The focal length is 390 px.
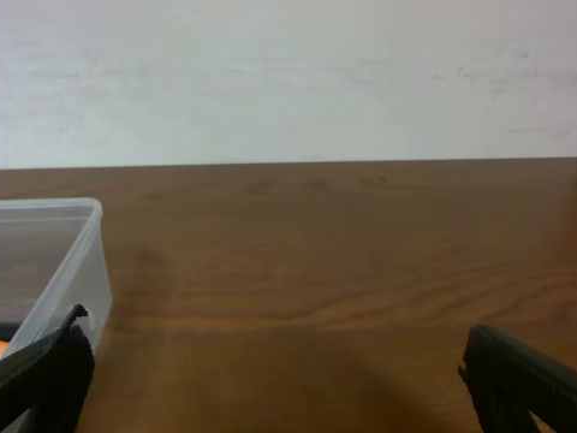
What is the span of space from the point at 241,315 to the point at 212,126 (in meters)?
0.336

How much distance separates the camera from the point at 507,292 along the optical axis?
14.52 inches

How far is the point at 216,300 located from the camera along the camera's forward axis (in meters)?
0.352

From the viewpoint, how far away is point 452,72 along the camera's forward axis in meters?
0.567

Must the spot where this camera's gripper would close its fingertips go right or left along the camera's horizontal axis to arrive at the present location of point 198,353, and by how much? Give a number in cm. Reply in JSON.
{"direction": "left", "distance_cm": 6.6}

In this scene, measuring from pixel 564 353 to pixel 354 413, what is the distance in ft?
0.588

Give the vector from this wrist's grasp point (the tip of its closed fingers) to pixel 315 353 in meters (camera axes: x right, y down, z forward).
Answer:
(0.024, 0.072, 0.209)

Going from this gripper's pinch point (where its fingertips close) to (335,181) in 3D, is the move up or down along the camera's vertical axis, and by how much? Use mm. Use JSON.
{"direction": "up", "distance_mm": 86}

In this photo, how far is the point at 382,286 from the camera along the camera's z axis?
37.3cm

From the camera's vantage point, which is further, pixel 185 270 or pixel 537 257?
pixel 537 257

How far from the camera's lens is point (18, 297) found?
1.124 feet

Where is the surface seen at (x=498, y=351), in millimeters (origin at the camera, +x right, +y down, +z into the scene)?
(44, 29, 84)

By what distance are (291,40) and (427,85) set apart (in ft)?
0.689

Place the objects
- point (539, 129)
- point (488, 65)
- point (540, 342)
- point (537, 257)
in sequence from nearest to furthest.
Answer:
point (540, 342), point (537, 257), point (488, 65), point (539, 129)

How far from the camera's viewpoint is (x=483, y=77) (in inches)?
22.64

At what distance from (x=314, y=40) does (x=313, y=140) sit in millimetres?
143

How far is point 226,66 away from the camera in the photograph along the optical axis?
1.752 feet

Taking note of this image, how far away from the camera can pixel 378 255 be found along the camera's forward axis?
415 mm

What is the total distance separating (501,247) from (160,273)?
0.364 metres

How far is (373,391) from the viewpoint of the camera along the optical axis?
10.90 inches

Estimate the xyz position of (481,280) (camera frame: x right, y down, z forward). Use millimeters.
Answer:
(186, 62, 383)

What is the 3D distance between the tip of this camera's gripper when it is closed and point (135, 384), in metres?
0.227

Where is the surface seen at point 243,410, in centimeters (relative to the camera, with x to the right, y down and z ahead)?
(-3.1, 13.1, 26.2)

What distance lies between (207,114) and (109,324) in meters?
0.344

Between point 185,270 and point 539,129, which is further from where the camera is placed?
point 539,129

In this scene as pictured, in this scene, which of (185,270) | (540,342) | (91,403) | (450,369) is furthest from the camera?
(185,270)

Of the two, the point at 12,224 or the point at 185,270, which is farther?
the point at 185,270
